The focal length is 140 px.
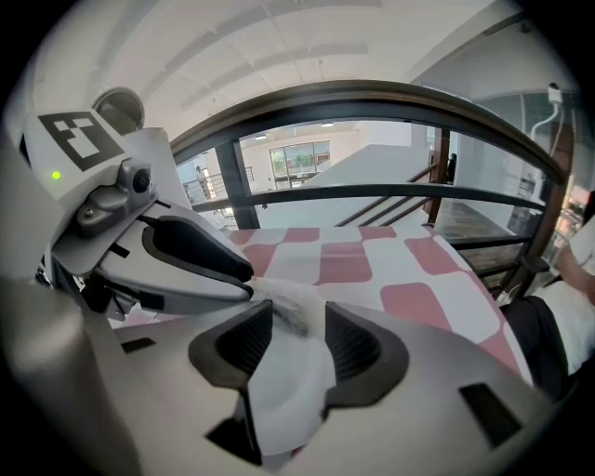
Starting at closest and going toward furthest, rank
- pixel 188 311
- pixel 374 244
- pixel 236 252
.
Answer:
pixel 188 311, pixel 236 252, pixel 374 244

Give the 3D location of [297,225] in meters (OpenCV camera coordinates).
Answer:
(0.003, -0.152, 2.146)

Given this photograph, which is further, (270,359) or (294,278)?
(294,278)

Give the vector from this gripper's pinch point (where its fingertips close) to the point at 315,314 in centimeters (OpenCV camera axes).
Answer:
(2.4, 2.1, 1.3)

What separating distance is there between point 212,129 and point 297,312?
42.2 centimetres

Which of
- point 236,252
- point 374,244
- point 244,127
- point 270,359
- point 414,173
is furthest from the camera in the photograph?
point 414,173

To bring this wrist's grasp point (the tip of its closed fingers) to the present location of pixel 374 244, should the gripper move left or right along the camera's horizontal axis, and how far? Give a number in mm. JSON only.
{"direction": "right", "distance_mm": 129}

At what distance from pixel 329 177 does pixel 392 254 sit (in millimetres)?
1724

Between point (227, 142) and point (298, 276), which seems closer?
point (298, 276)

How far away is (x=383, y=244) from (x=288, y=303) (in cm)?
17.2

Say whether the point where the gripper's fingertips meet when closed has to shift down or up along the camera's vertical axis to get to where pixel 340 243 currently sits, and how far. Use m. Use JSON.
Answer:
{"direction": "up", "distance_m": 0.040}

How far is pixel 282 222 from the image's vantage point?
2190 millimetres

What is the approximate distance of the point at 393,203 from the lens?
5.174ft

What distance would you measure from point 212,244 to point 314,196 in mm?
266

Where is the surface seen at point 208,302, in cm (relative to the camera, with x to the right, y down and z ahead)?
(-5.9, 4.5, 8.0)

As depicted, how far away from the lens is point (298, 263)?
196mm

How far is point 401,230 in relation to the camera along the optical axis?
228 millimetres

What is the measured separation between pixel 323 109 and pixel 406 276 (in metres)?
0.32

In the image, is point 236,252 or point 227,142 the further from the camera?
point 227,142

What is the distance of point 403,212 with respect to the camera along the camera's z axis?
1.59 meters

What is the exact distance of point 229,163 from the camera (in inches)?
12.80

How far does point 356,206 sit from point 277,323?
189.2 cm

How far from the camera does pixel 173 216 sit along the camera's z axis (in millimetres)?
99

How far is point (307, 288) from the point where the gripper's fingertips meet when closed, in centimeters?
4.4

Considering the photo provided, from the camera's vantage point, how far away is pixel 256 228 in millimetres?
429

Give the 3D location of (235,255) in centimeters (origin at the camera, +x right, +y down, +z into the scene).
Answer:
(-5.8, 1.9, 12.6)

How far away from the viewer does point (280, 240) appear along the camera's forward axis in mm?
255
